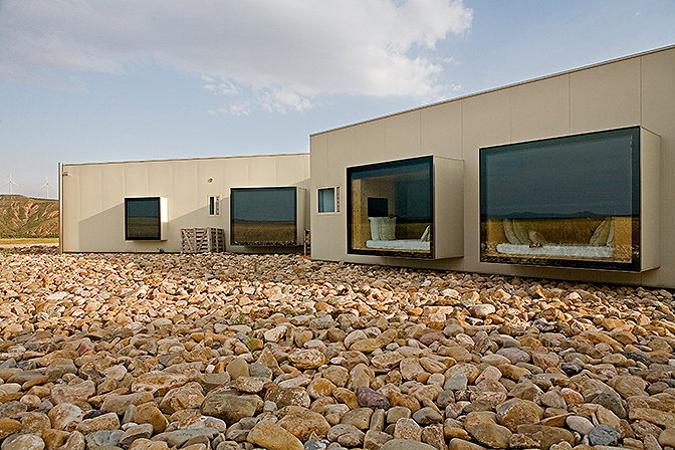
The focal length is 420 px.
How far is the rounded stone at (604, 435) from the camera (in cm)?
196.0
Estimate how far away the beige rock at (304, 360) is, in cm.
301.4
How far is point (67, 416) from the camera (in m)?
2.209
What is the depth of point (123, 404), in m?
2.369
